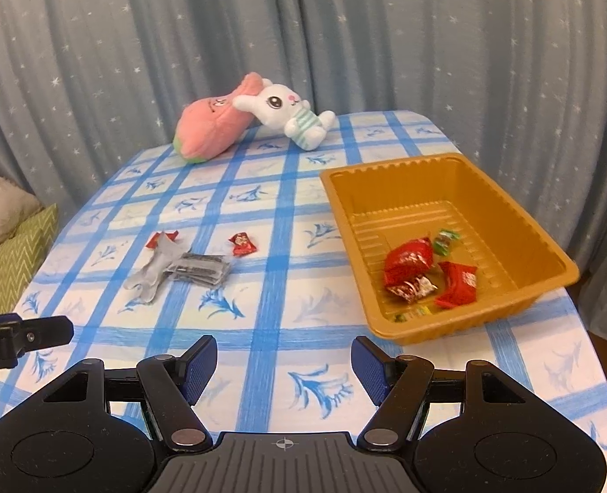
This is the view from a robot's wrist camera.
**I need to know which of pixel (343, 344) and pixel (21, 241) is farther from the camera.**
pixel (21, 241)

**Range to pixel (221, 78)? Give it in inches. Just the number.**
33

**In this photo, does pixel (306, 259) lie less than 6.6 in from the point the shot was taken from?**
No

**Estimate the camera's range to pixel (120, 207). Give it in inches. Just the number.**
23

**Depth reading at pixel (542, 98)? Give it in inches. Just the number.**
30

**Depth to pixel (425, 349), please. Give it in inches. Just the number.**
11

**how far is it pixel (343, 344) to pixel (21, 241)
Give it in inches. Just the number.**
41

